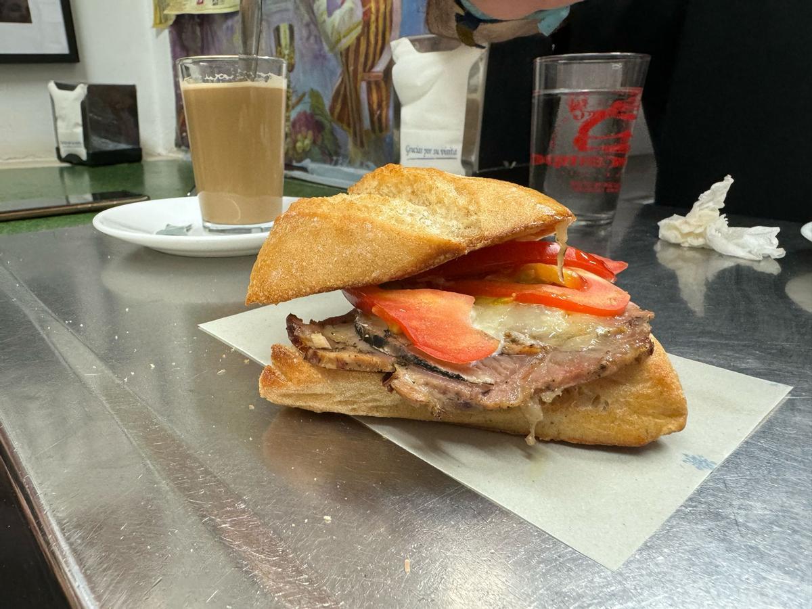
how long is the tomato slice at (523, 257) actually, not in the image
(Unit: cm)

7.2cm

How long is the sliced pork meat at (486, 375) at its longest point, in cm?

10.3cm

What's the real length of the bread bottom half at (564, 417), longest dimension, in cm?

12.8cm

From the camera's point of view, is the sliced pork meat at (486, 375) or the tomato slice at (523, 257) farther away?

the tomato slice

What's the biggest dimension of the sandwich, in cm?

13.6cm

